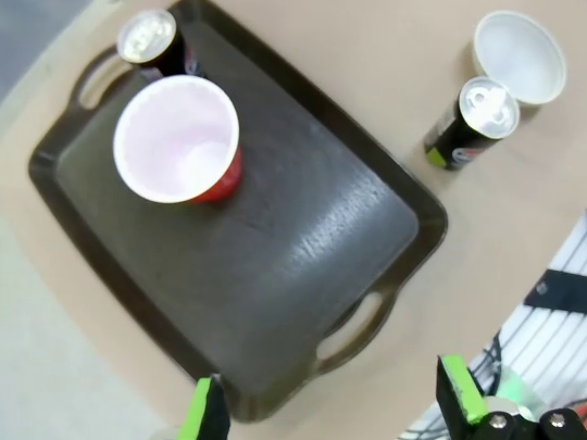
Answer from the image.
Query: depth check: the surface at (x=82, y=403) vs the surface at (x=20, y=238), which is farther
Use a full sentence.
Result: Between the surface at (x=82, y=403) and the surface at (x=20, y=238), the more distant from the lens is the surface at (x=82, y=403).
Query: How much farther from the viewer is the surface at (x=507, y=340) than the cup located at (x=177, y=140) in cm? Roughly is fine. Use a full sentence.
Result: Relative to the camera, the surface at (x=507, y=340) is deeper than the cup located at (x=177, y=140) by 14 cm.
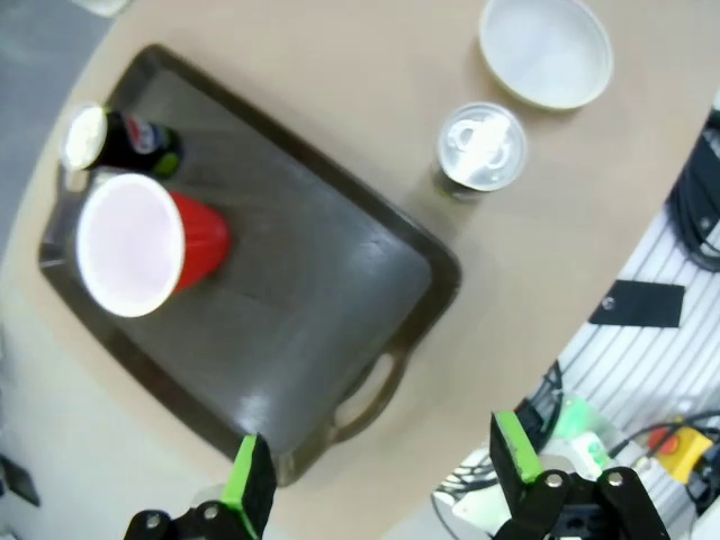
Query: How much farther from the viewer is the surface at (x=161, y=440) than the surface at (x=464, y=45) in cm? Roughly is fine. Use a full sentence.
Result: Relative to the camera, the surface at (x=161, y=440) is deeper than the surface at (x=464, y=45) by 9 cm.
